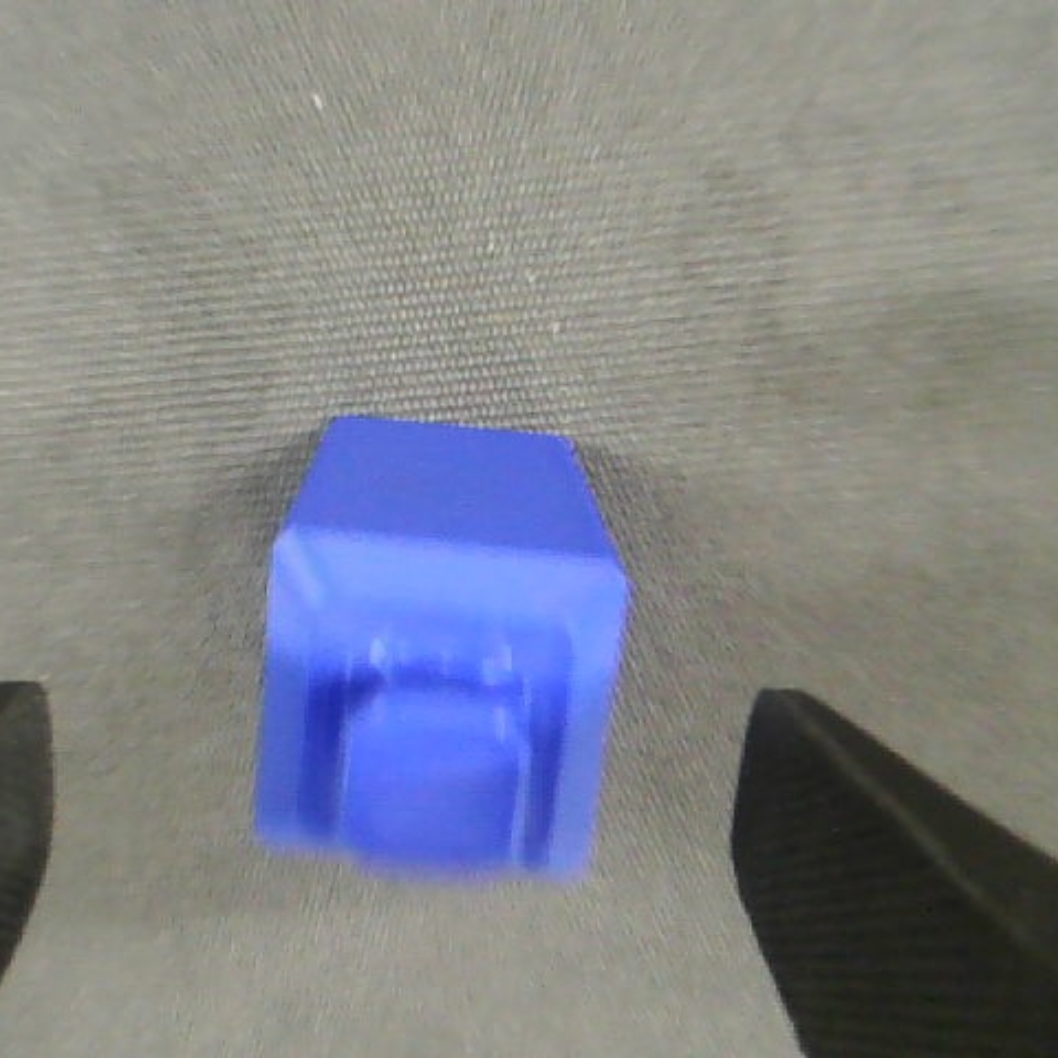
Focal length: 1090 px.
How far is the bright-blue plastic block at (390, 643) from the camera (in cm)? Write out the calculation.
Actual size ~ 4.2 cm
Edges: (267, 633), (616, 664)
Apparent size = sqrt((616 - 267)**2 + (664 - 633)**2) = 350 px
Depth = focal length * actual size / apparent size = 1090 * 4.2 / 350 = 13.1 cm
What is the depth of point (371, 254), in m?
0.20
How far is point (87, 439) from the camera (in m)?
0.21
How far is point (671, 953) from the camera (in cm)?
23.0
